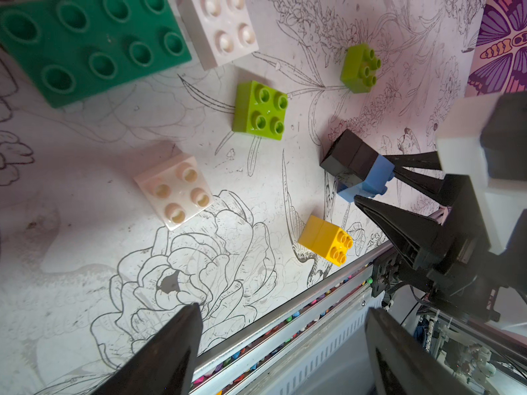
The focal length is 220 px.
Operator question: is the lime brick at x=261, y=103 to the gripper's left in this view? Yes
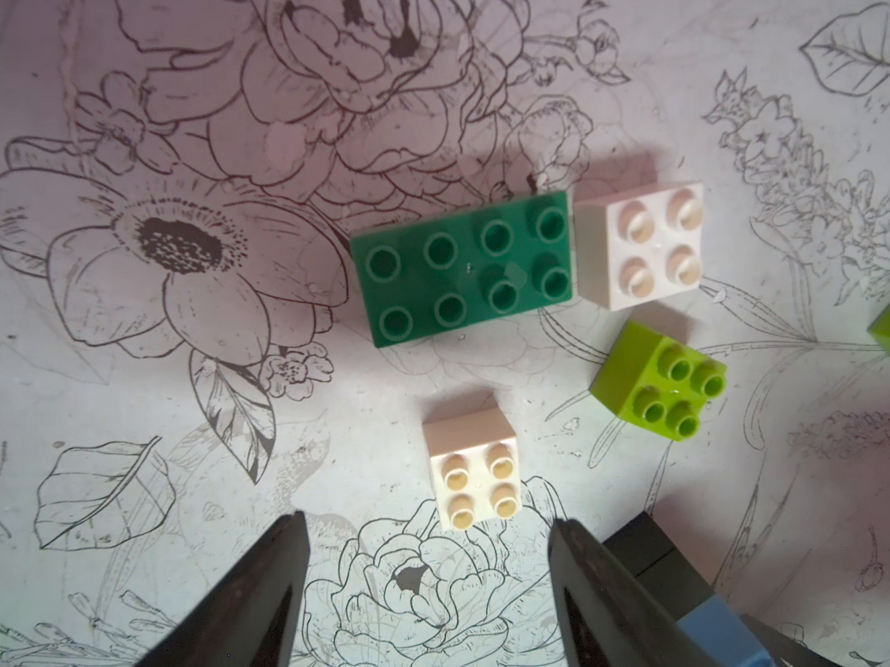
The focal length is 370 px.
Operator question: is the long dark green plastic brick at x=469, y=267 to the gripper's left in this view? No
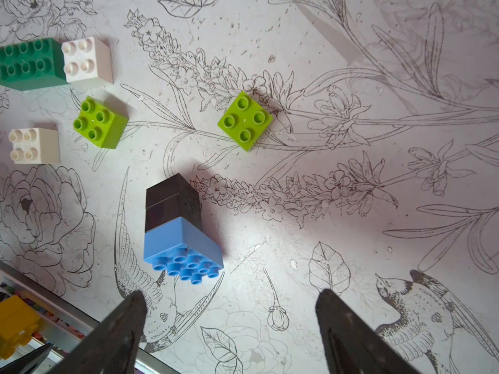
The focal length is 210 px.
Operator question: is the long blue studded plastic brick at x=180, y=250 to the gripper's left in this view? Yes
